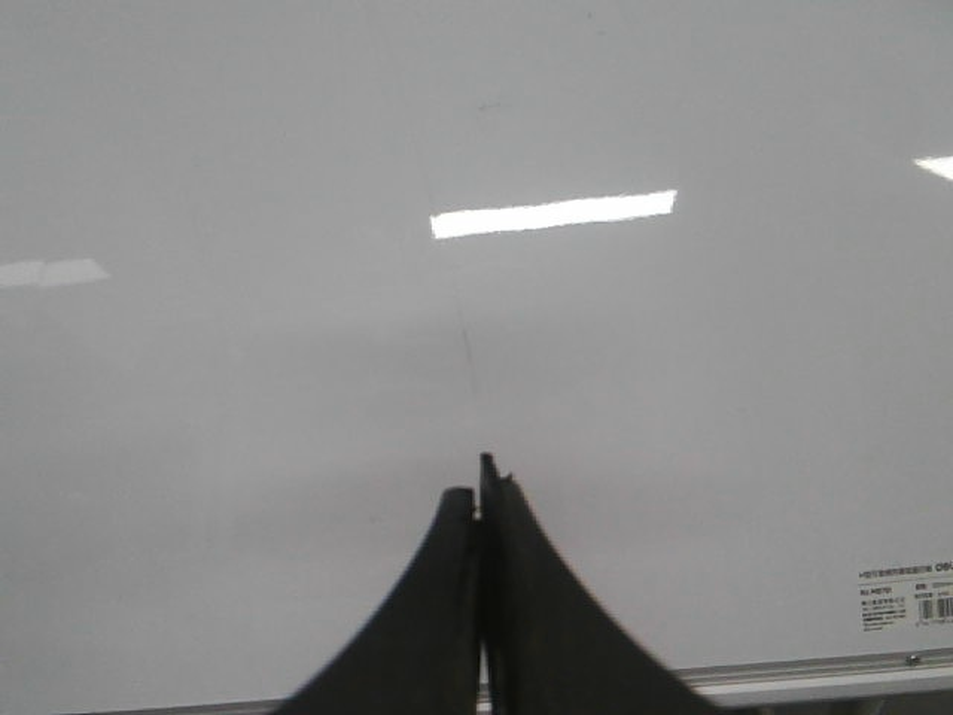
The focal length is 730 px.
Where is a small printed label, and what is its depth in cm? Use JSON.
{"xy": [907, 601], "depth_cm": 32.6}
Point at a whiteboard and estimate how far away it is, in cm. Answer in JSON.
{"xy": [225, 449], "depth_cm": 32.5}
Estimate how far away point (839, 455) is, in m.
0.316
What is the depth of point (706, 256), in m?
0.305
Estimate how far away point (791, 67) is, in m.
0.293
